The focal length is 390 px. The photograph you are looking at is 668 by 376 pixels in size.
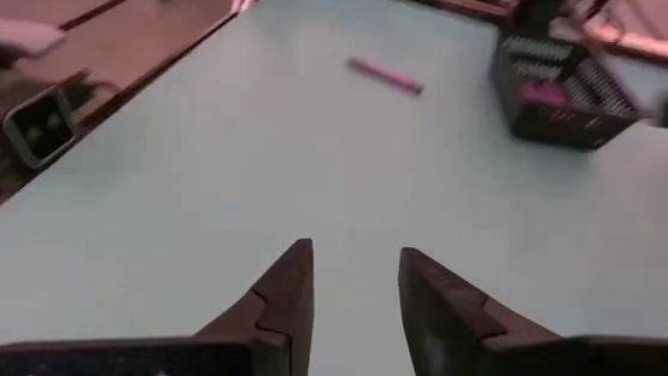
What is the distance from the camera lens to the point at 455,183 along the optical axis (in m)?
0.330

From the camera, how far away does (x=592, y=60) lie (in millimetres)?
431

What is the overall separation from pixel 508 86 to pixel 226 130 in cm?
27.9

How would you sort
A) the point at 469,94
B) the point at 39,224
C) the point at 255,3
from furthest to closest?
the point at 255,3 → the point at 469,94 → the point at 39,224

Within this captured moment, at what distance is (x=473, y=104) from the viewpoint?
42.5 cm

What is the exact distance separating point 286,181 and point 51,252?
157mm

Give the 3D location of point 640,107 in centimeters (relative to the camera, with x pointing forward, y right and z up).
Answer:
(35.8, 27.5, 7.2)

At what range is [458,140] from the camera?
0.375m

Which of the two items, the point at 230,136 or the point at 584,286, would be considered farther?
the point at 230,136

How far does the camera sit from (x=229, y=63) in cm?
41.0

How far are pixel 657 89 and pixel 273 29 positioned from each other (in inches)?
19.40

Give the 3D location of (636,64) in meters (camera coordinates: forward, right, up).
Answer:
(0.554, 0.417, 0.171)

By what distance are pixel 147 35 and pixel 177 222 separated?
227.4 centimetres

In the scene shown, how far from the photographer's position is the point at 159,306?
210 millimetres

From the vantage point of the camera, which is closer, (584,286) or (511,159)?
(584,286)

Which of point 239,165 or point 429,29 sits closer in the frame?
point 239,165

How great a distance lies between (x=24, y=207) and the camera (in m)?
0.241

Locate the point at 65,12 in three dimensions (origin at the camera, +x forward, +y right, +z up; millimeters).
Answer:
(2171, -1520, 994)

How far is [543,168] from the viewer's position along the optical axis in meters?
0.364

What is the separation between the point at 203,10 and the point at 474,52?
2393 mm

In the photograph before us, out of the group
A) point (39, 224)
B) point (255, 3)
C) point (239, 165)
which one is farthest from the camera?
point (255, 3)

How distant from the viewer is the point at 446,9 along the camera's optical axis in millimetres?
580

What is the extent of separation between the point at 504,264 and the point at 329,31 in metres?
0.356
